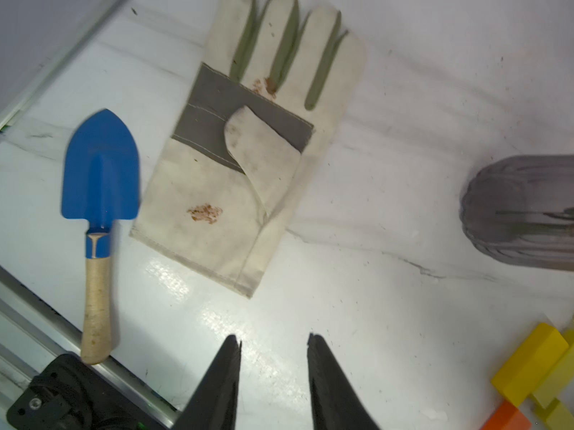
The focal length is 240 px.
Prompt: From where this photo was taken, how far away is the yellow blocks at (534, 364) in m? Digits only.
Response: 0.288

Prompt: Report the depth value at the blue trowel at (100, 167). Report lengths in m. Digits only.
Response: 0.210

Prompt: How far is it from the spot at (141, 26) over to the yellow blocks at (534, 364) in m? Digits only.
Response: 0.529

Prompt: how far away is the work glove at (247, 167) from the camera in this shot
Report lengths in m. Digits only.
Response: 0.221

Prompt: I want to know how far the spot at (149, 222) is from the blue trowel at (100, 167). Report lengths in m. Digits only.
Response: 0.062

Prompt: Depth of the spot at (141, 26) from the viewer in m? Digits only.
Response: 0.216

